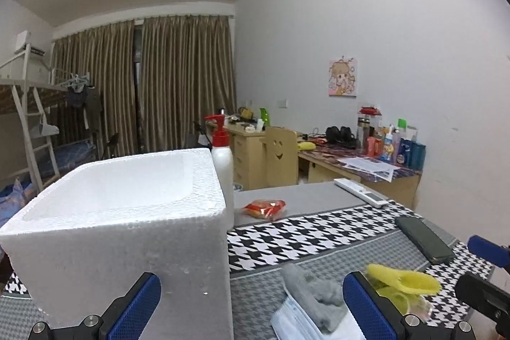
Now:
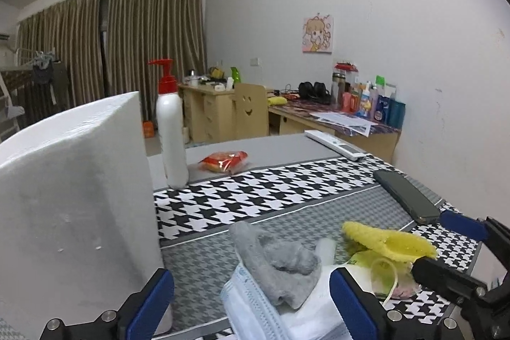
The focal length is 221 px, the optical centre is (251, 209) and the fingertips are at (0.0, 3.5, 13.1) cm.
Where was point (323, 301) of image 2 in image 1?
[351, 325]
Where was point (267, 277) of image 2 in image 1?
[313, 306]
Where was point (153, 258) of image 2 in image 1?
[226, 292]
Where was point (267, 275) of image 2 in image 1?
[312, 304]
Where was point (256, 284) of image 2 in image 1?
[304, 311]
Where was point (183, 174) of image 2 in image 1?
[231, 219]
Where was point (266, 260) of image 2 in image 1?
[311, 293]
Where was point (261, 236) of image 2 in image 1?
[306, 275]
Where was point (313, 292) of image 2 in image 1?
[344, 319]
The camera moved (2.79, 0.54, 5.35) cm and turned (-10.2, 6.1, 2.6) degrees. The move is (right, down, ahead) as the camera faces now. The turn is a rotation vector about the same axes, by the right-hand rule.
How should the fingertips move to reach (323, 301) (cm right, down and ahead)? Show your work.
In image 1: (351, 325)
Lens distortion: too large to triangulate
Depth ≈ 14.9 cm
Right of the camera ≈ 5.4 cm
Down from the camera ≈ 6.9 cm
From the fingertips = (right, down, depth) - fingertips = (5.4, 6.9, 14.9) - (0.0, 3.5, 13.1) = (5.4, 3.4, 1.8) cm
Between the fingers? no
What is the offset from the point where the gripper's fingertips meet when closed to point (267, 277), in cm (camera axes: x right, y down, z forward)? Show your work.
In image 1: (313, 306)
Lens distortion: too large to triangulate
Depth ≈ 14.3 cm
Right of the camera ≈ 1.1 cm
Down from the camera ≈ 4.6 cm
From the fingertips = (right, down, depth) - fingertips = (1.1, 4.6, 14.3) - (0.0, 3.5, 13.1) = (1.1, 1.1, 1.2) cm
Between the fingers? maybe
